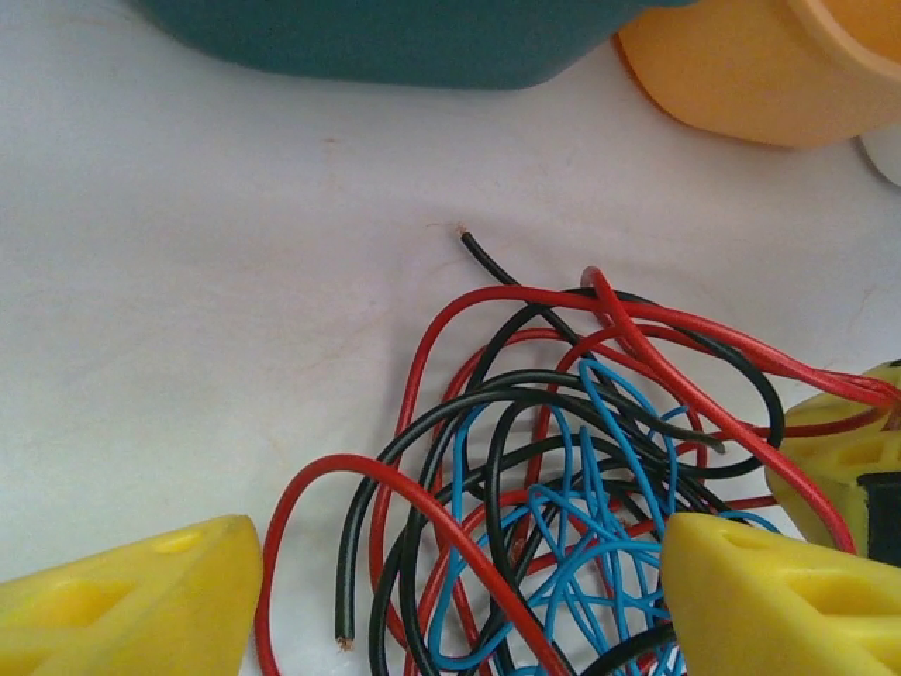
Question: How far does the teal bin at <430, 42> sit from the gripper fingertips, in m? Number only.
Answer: 0.110

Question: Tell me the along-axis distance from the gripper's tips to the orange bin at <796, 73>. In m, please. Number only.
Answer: 0.119

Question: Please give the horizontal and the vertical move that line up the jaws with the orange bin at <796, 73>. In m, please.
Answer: right by 0.104 / up by 0.072

